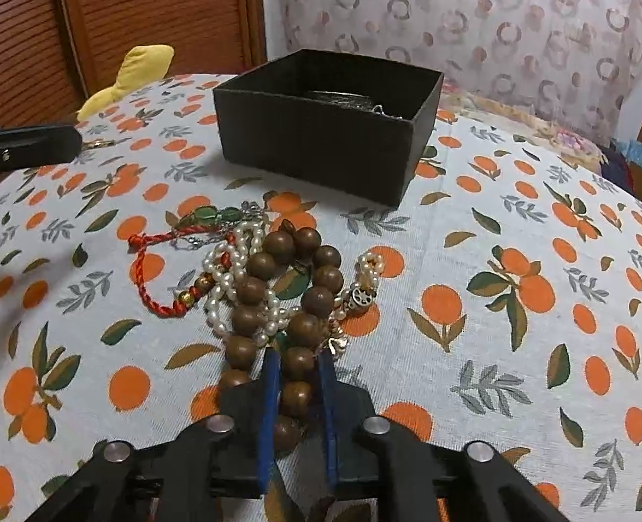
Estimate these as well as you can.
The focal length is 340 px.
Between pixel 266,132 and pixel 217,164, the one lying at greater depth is pixel 217,164.
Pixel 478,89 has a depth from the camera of 167.1 cm.
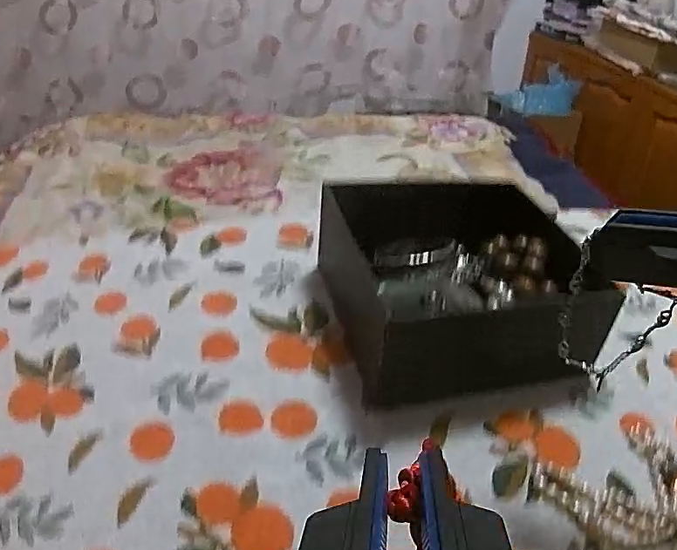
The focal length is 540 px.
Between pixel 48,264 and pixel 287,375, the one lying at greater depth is pixel 48,264.
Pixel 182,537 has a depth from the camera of 18.2 cm.
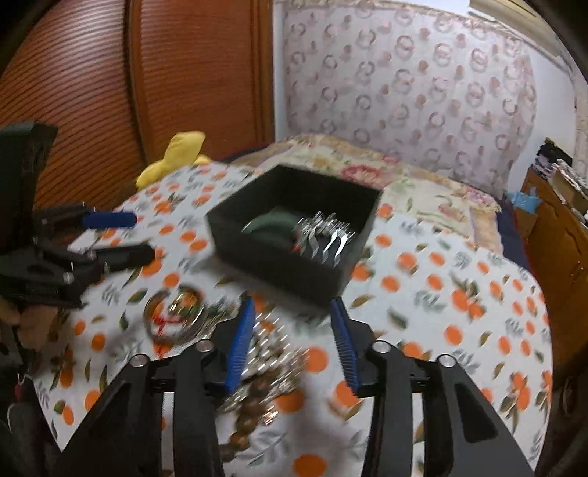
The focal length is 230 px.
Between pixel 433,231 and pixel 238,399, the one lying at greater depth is pixel 433,231.
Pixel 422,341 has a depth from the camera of 15.6 cm.
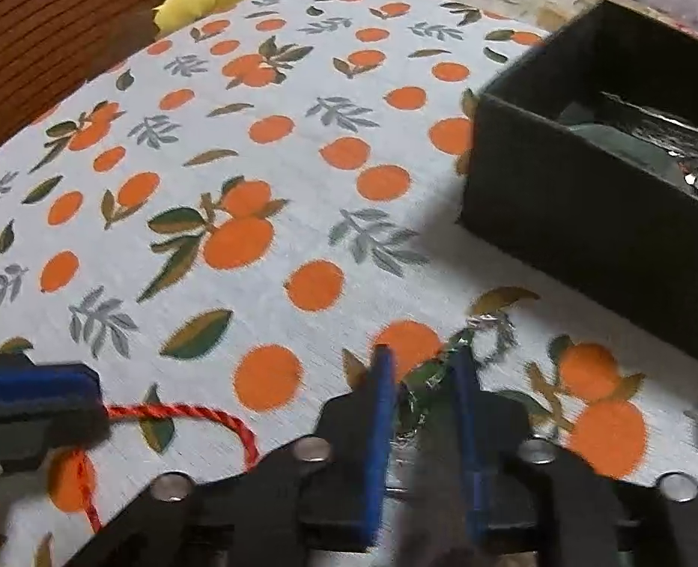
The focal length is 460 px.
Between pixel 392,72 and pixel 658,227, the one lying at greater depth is pixel 392,72.
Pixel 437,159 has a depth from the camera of 18.4 cm.
